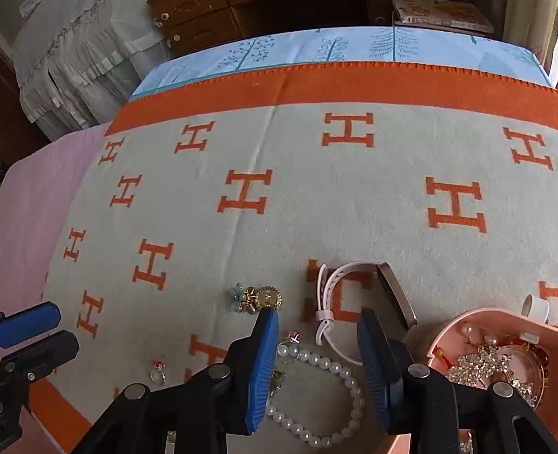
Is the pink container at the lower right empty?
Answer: No, it has jewellery in it.
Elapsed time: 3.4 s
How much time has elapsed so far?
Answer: 3.4 seconds have elapsed.
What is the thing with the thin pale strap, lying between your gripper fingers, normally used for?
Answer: It looks like a wristwatch, which is normally worn on the wrist to tell the time.
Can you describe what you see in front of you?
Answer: I see a pale cloth with orange H-shaped motifs and an orange border, with a few pieces of jewellery spread over it. A string of white beads and a pale-strapped item lie near my black gripper fingers, and a pink container of jewellery sits at the lower right. Some dark wooden furniture and white fabric are visible in the background.
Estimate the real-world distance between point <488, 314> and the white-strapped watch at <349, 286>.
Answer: 95 millimetres
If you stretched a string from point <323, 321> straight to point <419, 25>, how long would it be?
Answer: 695 millimetres
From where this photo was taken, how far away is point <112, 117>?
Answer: 1371 millimetres
